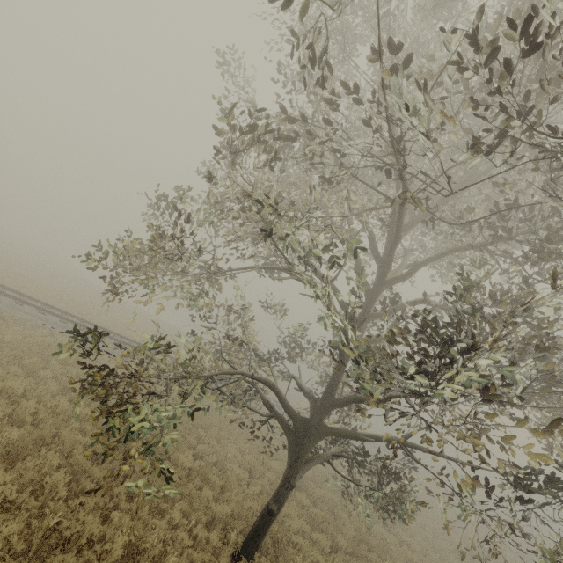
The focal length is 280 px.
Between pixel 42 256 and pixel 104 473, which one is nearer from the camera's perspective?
pixel 104 473

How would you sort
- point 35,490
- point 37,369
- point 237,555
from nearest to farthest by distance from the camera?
point 35,490 < point 237,555 < point 37,369

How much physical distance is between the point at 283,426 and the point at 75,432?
6183mm

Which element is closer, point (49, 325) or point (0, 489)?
point (0, 489)

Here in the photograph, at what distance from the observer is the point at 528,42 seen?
249 cm

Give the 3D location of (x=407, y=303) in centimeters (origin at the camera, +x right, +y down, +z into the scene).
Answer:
(398, 68, 888)

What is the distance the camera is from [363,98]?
31.2 ft

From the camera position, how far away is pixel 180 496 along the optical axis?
27.0ft

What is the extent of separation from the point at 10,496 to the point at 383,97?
9.22m

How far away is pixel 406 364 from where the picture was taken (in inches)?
161

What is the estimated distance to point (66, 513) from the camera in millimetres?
5840

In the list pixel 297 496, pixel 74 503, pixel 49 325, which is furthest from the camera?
pixel 49 325

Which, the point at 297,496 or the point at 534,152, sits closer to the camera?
the point at 534,152

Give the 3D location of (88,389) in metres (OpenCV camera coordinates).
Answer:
(-4.02, 2.24, 5.86)

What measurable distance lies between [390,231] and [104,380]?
8.36 metres

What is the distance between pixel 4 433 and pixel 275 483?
9.34m

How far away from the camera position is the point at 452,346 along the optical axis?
4402 mm

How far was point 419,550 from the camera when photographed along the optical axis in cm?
1334

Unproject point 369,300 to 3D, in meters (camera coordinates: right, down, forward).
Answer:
(2.76, 0.59, 8.78)

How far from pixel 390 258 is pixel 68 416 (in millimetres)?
10844

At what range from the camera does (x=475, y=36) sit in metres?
2.55

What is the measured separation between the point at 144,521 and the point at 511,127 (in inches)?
379

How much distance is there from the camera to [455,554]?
14.9 meters
